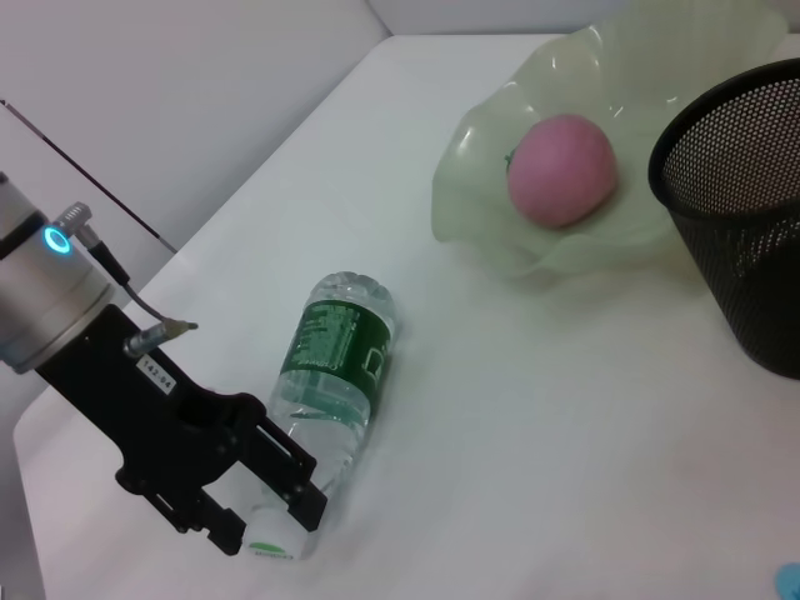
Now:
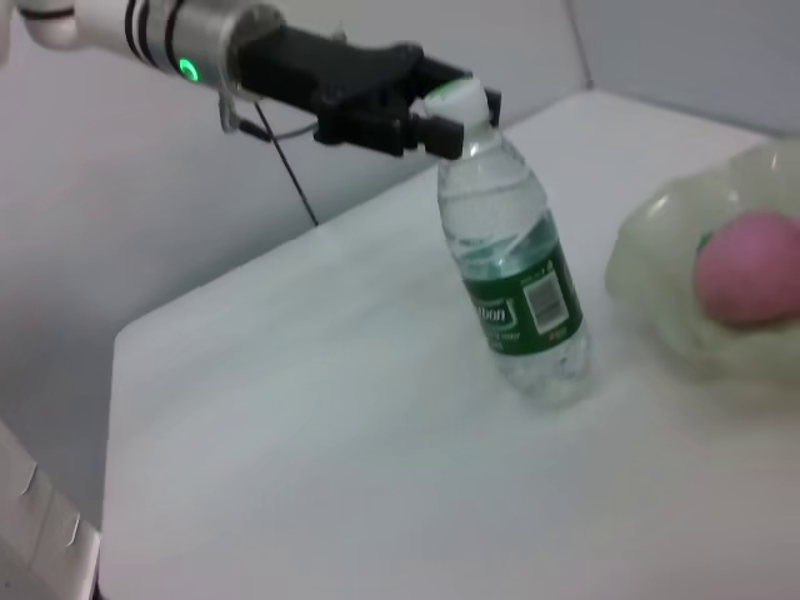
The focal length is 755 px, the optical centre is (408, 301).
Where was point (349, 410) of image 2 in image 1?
hidden
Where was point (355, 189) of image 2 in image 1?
[201, 207]
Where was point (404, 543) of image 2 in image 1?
[328, 536]
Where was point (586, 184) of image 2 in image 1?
[408, 134]
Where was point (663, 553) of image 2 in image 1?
[548, 459]
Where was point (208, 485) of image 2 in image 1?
[137, 550]
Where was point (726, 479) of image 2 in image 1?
[585, 372]
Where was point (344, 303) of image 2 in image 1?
[219, 324]
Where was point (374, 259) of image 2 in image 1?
[236, 271]
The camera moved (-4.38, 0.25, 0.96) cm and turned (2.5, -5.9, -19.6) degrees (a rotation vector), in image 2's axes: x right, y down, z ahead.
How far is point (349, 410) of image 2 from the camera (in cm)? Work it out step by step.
Same point in image 1: hidden, so can't triangulate
Depth: about 53.3 cm
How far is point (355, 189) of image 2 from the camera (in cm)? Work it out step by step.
Same point in image 1: (201, 207)
Lens distortion: small
With the camera's turn undone = (201, 207) rotated by (-2.5, 5.9, 19.6) degrees = (319, 192)
Disparity in x = 319 - 355 = -36 px
Pixels from centre = 319 - 408 = -89 px
Depth = (focal length * move right - pixels from centre * move ahead) / disparity = (755 * (-4.38) - (-89) * 0.96) / (-36) = (-3306.9 - (-85.44)) / (-36) = -3221.46 / (-36) = 89.5 cm
